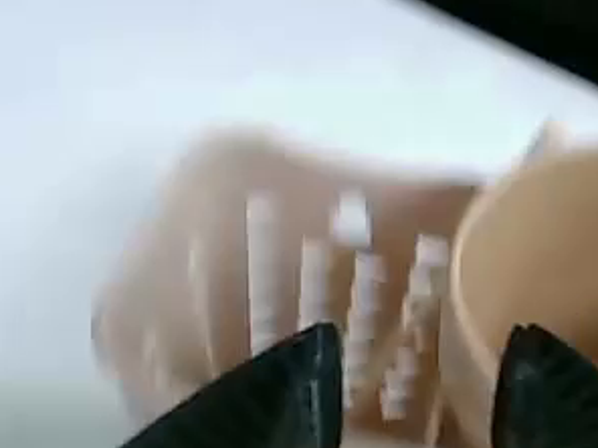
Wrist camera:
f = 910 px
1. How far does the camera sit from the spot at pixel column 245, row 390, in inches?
4.6 inches
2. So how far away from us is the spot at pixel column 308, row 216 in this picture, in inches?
10.1 inches
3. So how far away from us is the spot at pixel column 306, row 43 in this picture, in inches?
18.0 inches
